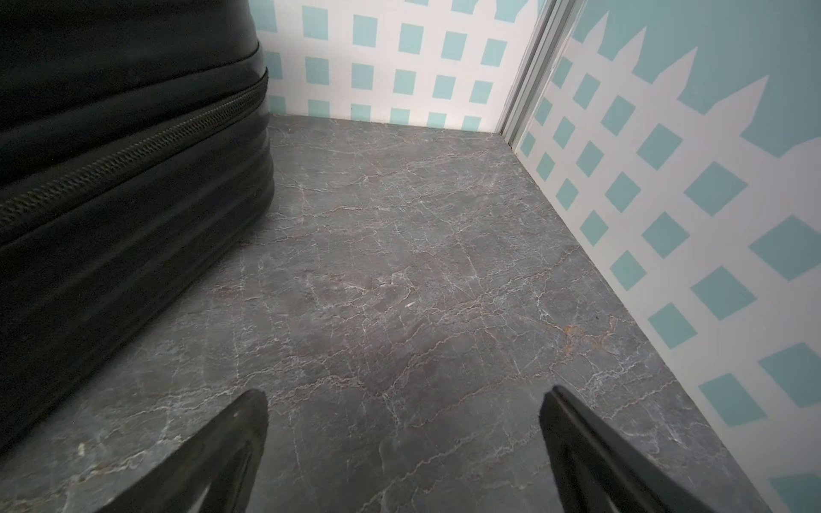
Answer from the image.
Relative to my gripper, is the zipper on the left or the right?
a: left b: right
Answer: a
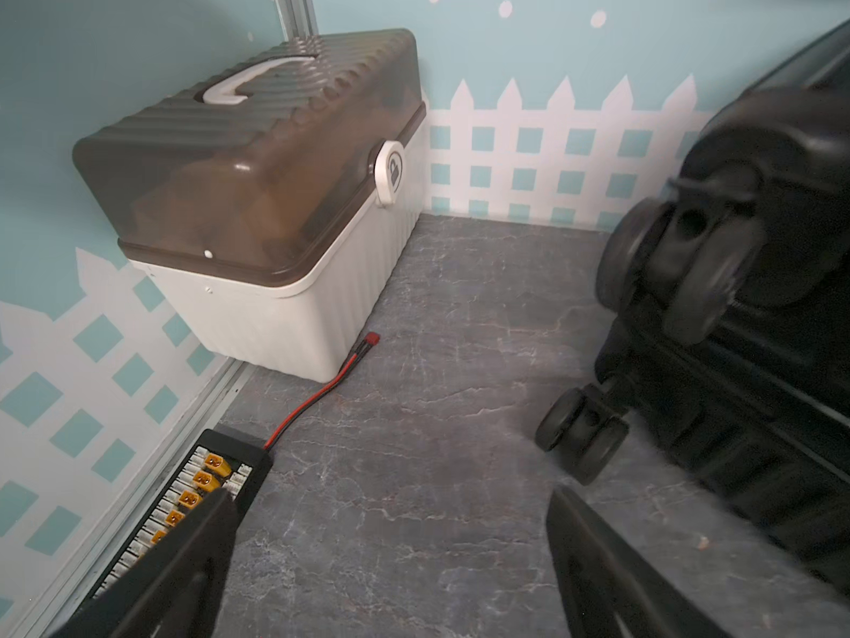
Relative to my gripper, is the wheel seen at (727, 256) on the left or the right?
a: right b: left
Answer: a
